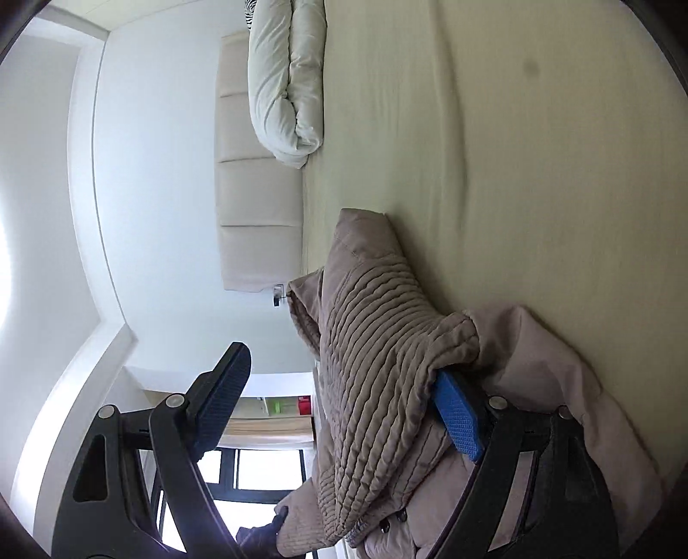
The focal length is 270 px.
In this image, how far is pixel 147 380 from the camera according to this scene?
1999 mm

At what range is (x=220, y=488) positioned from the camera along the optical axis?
2052 millimetres

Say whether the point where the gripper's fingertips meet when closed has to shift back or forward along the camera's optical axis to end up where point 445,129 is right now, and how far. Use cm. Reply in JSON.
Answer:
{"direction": "forward", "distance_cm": 4.7}

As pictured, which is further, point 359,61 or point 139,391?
point 139,391

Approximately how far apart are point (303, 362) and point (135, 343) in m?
1.781

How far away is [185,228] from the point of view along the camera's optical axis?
5.876 feet

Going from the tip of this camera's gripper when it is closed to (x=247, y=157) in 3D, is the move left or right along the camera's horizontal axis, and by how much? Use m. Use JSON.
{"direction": "left", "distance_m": 0.571}

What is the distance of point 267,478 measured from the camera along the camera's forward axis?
2.199 meters

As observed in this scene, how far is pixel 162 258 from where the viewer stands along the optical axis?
1869mm

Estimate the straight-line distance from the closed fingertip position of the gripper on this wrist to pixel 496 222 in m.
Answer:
0.121

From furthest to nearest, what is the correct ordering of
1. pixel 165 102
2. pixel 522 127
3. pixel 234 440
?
pixel 234 440
pixel 165 102
pixel 522 127

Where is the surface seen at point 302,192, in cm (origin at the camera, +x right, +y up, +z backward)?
(-21.6, 56.5, -165.4)

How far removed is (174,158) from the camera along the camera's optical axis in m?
1.530

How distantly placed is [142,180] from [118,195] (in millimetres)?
293

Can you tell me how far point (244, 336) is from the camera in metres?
2.272

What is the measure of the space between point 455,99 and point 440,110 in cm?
2.5

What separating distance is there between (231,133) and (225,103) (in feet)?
0.735

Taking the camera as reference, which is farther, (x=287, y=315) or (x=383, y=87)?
(x=287, y=315)

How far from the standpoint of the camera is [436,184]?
0.667ft

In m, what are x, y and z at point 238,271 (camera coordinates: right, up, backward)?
(-0.736, 0.065, -1.897)

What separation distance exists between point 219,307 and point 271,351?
0.595 m

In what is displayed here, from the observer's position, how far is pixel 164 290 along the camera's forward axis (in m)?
2.002

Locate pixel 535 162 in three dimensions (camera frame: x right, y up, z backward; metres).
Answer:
(0.103, 0.061, -0.098)

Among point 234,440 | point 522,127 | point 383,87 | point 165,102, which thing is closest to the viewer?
point 522,127

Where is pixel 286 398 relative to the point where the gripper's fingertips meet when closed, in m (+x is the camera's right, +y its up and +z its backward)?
(-0.481, -1.115, -2.224)

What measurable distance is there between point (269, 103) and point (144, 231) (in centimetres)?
169.1

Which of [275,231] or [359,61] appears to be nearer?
[359,61]
